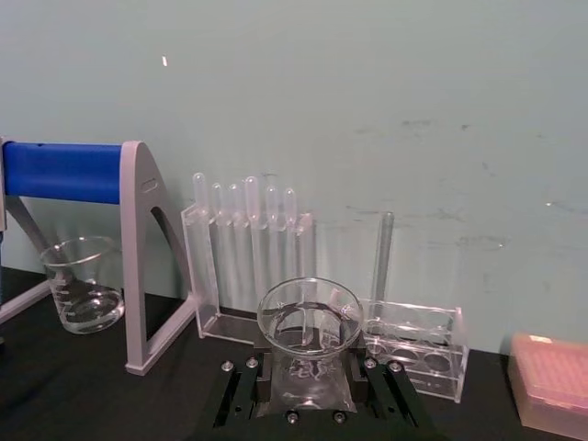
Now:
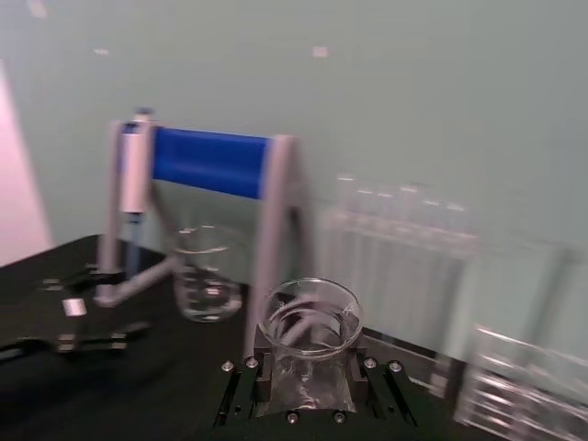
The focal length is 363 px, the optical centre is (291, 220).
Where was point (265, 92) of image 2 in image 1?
[120, 101]
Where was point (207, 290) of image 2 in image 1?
[87, 302]
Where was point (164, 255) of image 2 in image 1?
[44, 275]
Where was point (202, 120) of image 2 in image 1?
[63, 132]
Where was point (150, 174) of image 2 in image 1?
[5, 190]
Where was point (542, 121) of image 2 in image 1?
[350, 113]
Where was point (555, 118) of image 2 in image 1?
[358, 110]
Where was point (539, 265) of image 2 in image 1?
[370, 233]
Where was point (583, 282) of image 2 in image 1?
[402, 241]
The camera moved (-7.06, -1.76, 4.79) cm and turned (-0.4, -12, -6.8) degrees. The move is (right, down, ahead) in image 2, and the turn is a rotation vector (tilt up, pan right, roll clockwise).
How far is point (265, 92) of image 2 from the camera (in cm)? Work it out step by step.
Match in image 1: (120, 101)
Lens distortion: small
Without the rotation = (120, 101) rotated by (0.4, 12, 6.8) degrees = (219, 92)
Disparity in x = 219 - 265 = -46 px
Pixels from centre = 219 - 291 = -72 px
Depth = (focal length × move right - pixels from centre × move ahead) / disparity = (363 × (-7.06) - (-72) × 4.79) / (-46) = (-2562.78 - (-344.88)) / (-46) = -2217.9 / (-46) = 48.2 cm
